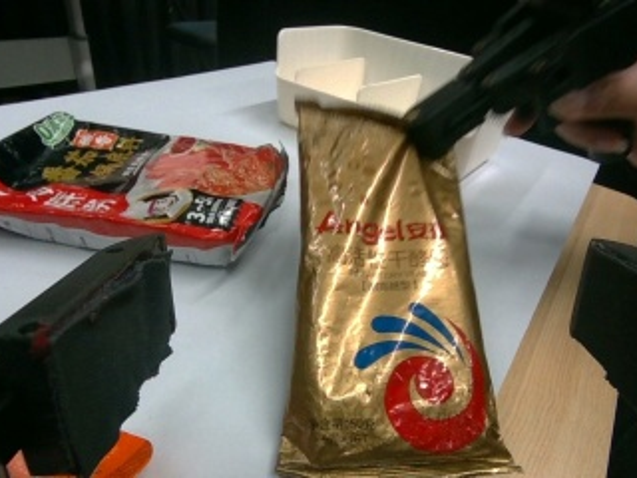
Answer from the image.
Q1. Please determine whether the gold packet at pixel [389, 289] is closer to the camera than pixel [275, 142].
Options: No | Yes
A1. Yes

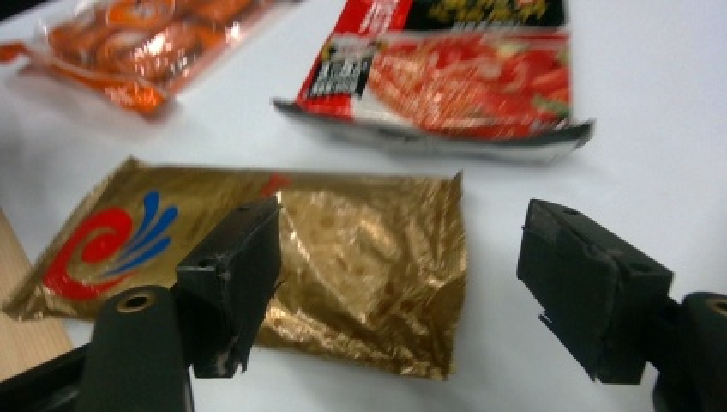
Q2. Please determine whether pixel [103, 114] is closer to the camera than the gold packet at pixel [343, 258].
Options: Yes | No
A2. No

